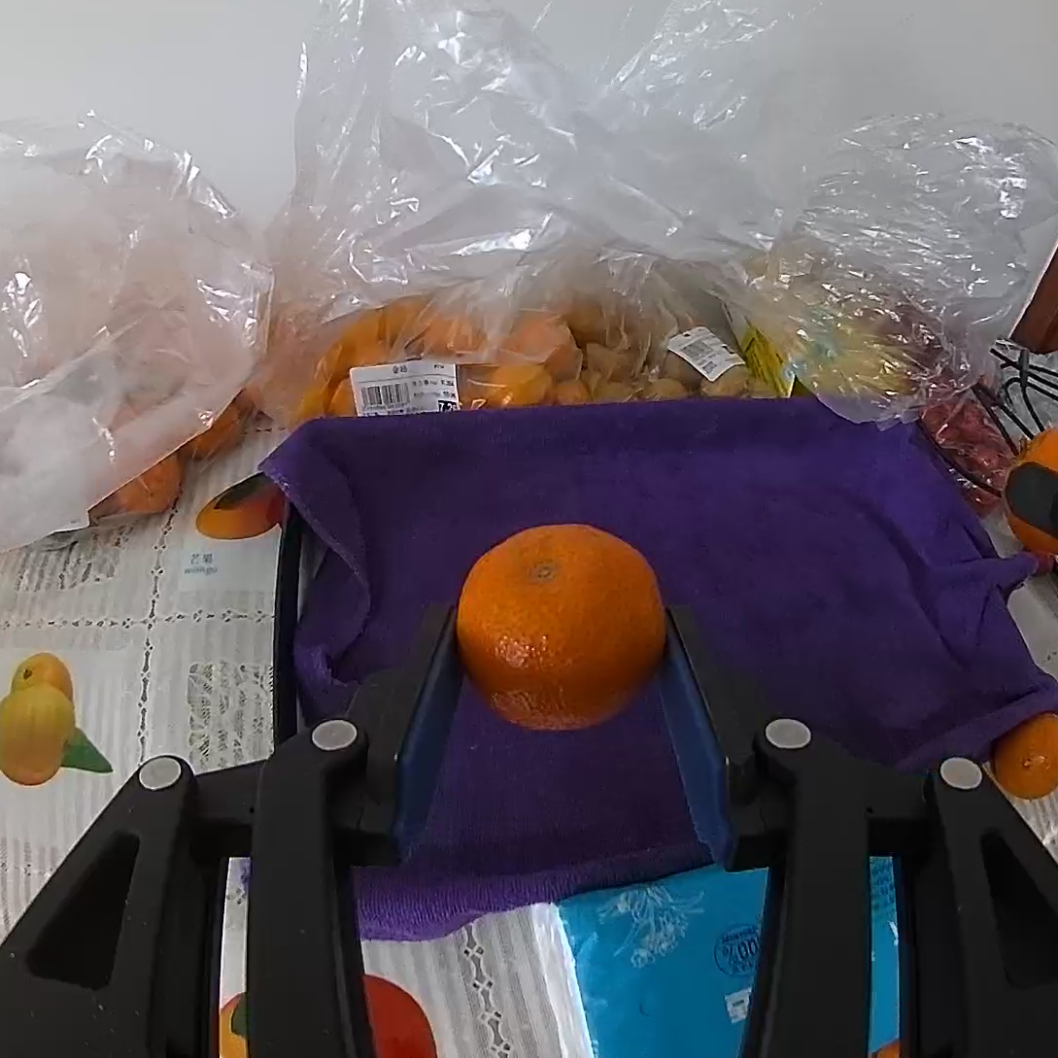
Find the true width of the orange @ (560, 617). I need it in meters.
About 0.04 m across.

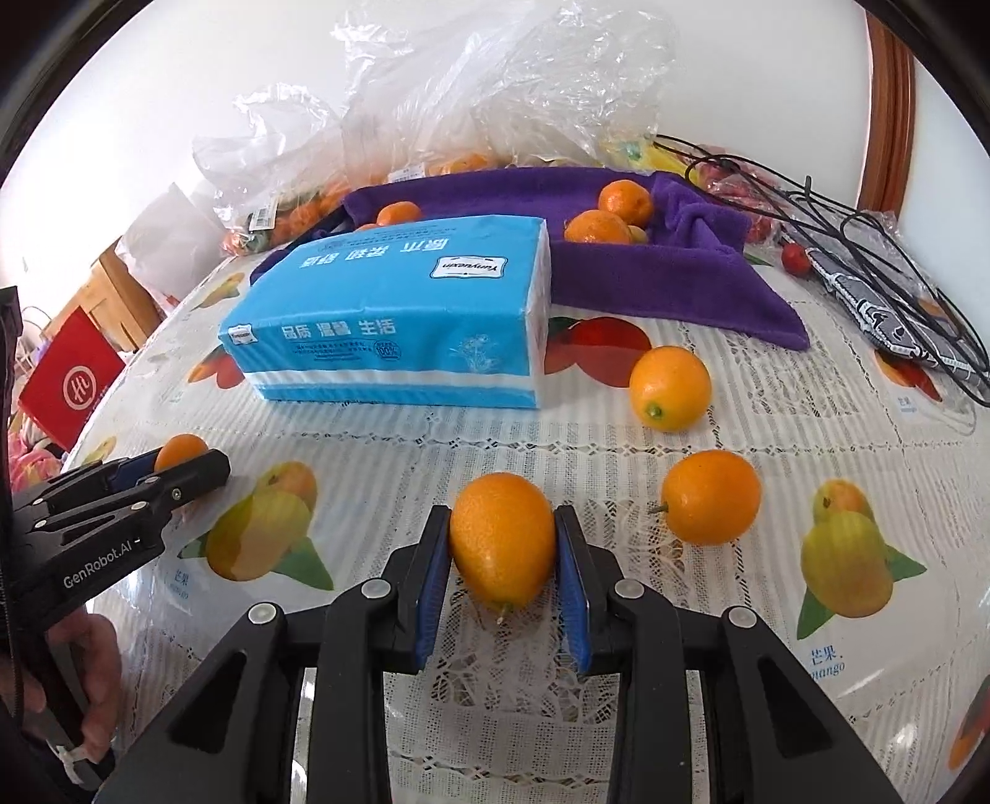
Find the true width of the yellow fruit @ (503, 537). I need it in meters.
About 0.03 m across.

